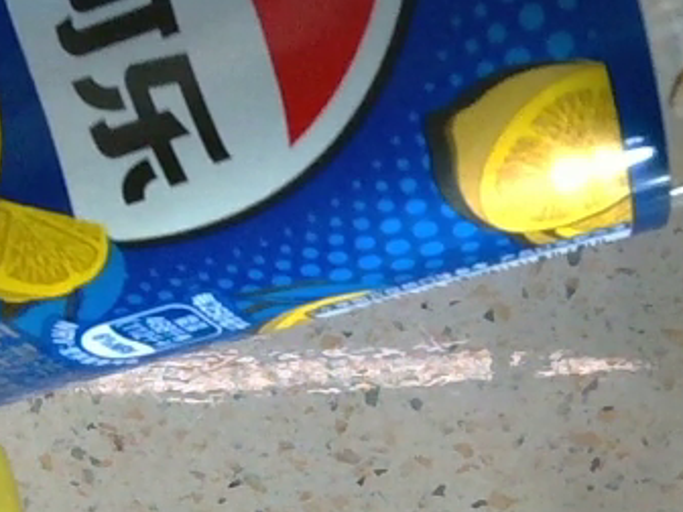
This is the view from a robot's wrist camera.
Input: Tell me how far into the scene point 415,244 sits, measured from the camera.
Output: Somewhere near 69 millimetres.
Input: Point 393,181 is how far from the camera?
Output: Depth: 64 millimetres.
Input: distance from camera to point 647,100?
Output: Estimated at 59 millimetres.
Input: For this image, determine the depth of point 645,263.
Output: 119 millimetres, roughly.
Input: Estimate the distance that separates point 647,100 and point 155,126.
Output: Around 39 millimetres, point to point.
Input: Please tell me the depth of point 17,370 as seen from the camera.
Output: About 83 millimetres.
